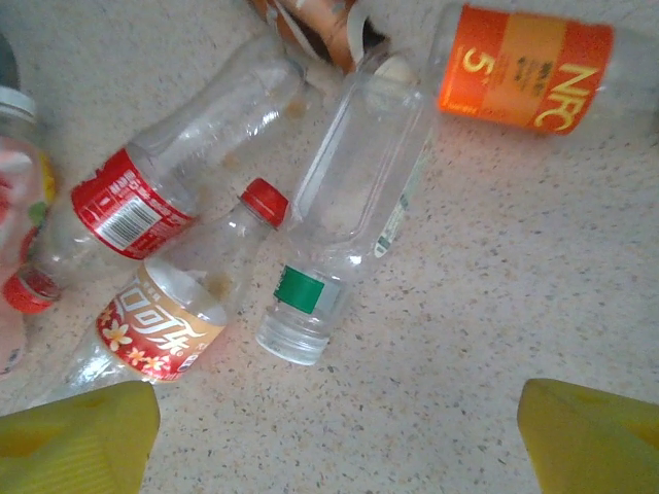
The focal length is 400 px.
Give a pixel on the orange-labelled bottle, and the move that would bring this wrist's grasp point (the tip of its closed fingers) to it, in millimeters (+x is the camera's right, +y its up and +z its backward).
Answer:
(525, 67), offset (98, 128, -110)

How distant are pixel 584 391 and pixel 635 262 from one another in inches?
7.48

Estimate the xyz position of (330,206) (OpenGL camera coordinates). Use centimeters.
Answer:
(-0.1, 2.4, -21.8)

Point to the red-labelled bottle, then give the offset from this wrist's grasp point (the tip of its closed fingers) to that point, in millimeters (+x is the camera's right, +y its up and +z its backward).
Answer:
[154, 196], offset (-106, 67, -145)

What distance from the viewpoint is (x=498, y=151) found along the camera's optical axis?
0.254m

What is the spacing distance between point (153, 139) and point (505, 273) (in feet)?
0.742

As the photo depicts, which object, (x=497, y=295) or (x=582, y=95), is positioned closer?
(x=582, y=95)

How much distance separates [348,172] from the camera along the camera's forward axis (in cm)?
22.0

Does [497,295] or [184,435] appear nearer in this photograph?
[497,295]

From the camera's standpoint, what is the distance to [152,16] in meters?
0.333

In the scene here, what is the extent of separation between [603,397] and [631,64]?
195 mm

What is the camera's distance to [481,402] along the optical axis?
231 mm

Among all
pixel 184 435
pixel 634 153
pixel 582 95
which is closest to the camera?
pixel 582 95

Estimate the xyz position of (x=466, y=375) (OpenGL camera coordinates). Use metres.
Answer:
(0.080, -0.073, -0.235)

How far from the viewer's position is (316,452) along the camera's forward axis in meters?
0.244

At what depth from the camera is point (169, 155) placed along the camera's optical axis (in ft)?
0.790

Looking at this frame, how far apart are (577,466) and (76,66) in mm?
423

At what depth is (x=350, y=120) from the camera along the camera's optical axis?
226 millimetres

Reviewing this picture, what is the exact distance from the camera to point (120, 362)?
0.218 meters

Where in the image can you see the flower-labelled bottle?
(165, 322)
